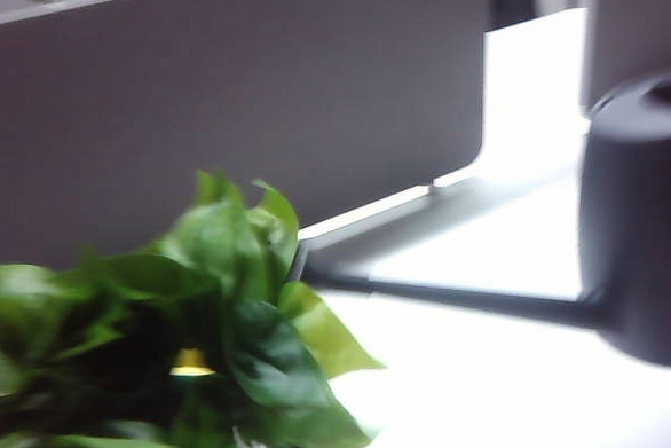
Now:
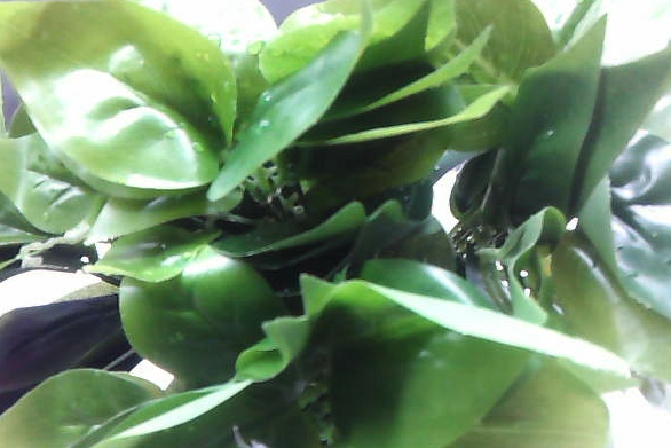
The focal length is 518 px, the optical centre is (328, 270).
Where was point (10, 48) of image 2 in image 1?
out of view
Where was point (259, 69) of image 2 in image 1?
[50, 317]
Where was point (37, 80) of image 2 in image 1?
out of view
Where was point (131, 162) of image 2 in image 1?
out of view
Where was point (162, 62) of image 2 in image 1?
out of view
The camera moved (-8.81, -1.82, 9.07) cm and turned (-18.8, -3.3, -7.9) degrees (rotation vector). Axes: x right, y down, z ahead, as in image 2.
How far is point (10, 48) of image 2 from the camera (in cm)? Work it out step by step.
Match in image 1: out of view, so can't triangulate
Estimated depth ≈ 13.0 cm
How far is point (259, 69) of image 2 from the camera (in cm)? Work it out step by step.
Match in image 1: (50, 317)
Lens distortion: small
Corrected for the turn = (50, 317) rotated by (18.8, 3.3, 7.9) degrees = (86, 109)
Shift in x = 86 − 259 = -173 px
Pixels from centre = 86 − 328 = -242 px
Depth = (focal length × move right − pixels from centre × move ahead) ÷ shift = (518 × (-8.81) − (-242) × 9.07) ÷ (-173) = (-4563.58 − (-2194.94)) ÷ (-173) = -2368.64 ÷ (-173) = 13.7 cm
